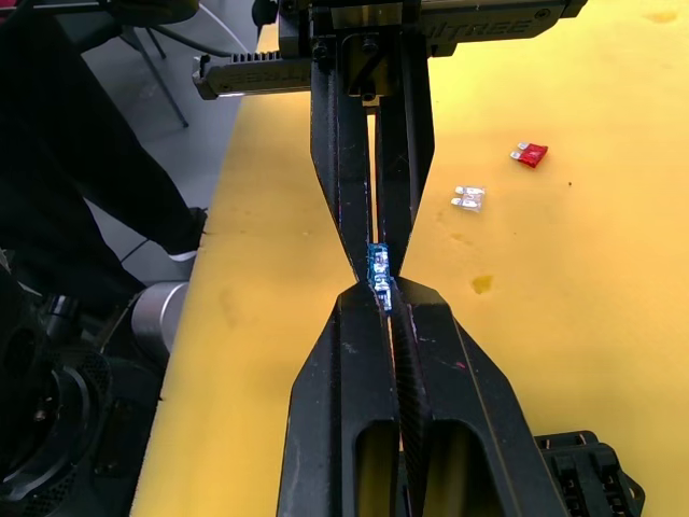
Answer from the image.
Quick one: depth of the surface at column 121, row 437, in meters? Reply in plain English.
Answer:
It's roughly 0.312 metres from the lens.
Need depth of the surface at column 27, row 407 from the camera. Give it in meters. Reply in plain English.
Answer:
Roughly 0.253 metres.
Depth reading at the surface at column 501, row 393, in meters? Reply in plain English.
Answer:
I'd estimate 0.065 metres.
